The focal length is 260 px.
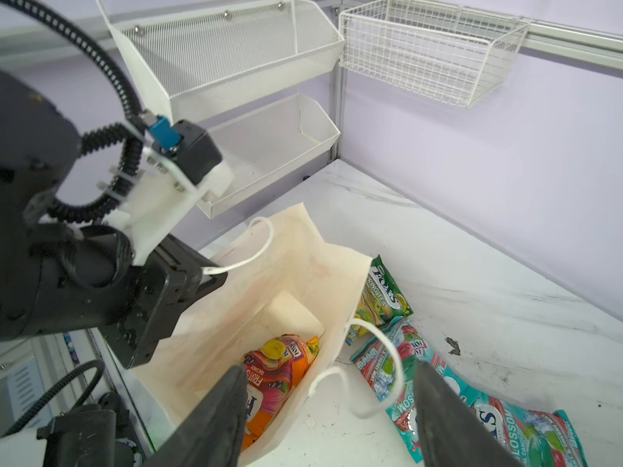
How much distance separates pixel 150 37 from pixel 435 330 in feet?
2.133

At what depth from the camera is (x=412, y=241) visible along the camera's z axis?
624mm

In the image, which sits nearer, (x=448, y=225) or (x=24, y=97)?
(x=24, y=97)

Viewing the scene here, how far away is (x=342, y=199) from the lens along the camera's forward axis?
723mm

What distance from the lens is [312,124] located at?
0.631m

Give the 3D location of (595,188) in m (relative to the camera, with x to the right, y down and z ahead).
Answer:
(0.507, -0.076, 0.434)

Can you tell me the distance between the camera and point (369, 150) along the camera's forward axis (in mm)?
774

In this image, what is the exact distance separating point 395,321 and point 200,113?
1.476 ft

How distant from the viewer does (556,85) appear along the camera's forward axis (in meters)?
0.407

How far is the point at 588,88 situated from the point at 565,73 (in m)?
0.040

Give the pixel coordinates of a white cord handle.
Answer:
(398, 372)

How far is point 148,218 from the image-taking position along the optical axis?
7.11 inches

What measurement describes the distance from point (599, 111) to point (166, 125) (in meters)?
0.603

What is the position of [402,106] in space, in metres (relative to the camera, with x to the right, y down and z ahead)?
(0.228, -0.297, 0.628)

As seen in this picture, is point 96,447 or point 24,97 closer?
point 24,97

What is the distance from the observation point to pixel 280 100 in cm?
59.2

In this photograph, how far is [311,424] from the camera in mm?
409

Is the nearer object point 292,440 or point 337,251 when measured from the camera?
point 337,251
